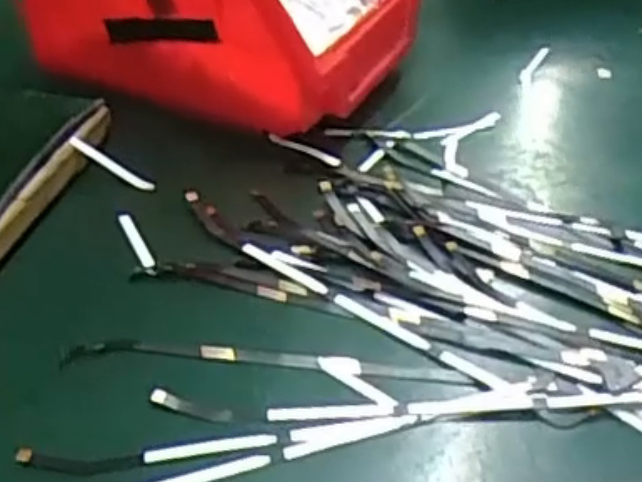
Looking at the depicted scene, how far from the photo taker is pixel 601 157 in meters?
0.348

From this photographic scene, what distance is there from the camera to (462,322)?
279 mm

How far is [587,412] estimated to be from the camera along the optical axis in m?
0.254

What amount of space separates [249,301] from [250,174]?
0.065 metres

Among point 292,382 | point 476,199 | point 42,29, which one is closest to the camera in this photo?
point 292,382

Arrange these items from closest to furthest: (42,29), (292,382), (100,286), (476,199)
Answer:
(292,382)
(100,286)
(476,199)
(42,29)

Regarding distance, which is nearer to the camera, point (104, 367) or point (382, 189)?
point (104, 367)

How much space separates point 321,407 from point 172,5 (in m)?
0.159

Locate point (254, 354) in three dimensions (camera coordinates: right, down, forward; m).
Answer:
(-0.018, 0.031, 0.269)

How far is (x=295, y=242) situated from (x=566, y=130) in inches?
4.90

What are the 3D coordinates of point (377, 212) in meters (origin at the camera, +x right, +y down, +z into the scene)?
(0.019, -0.009, 0.321)

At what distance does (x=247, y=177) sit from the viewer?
33.4cm

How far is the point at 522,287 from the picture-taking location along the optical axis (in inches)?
11.49

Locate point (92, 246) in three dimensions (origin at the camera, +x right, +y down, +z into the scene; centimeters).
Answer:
(-7.1, 0.1, 30.4)

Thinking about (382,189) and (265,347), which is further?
(382,189)

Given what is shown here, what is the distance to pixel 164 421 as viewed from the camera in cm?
24.9

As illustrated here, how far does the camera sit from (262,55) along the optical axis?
0.330 m

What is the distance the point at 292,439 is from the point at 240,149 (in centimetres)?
13.5

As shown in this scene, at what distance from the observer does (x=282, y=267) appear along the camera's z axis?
29.7 cm

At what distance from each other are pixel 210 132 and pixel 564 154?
130mm

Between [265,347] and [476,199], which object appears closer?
[265,347]

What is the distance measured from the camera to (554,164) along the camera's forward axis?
0.343 m
